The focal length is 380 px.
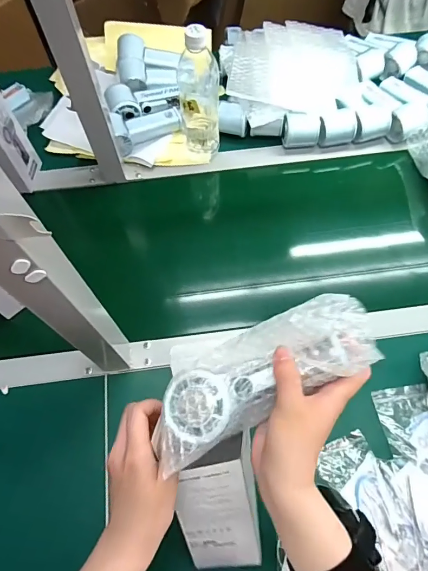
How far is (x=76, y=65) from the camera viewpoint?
1.594ft

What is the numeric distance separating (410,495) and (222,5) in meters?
1.264

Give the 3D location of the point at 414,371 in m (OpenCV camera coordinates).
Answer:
(0.280, 0.121, 0.535)

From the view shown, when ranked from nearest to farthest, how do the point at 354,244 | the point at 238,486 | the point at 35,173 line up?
the point at 238,486
the point at 35,173
the point at 354,244

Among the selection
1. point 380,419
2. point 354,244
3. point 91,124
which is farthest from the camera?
point 354,244

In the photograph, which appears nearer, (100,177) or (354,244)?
(100,177)

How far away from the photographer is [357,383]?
0.306 m

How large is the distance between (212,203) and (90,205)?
0.835 ft

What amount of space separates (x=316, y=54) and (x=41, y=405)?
78.2 cm

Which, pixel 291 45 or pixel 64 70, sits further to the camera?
pixel 291 45

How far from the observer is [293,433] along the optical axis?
11.22 inches

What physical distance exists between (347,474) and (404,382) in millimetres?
152

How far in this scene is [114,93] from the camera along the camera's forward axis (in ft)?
2.281

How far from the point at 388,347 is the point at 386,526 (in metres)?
0.218

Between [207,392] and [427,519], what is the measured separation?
0.333 meters

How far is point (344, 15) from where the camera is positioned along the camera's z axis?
94.5 cm

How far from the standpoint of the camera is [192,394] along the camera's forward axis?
314 millimetres

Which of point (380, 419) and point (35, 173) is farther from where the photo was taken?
point (35, 173)

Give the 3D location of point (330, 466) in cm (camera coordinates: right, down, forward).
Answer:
(14.7, 22.9, 48.6)

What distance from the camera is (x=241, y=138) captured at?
2.389ft

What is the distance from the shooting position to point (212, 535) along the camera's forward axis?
0.388 metres

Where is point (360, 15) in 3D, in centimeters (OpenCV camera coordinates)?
(33.6, -61.8, 87.9)

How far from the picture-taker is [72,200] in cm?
76.0
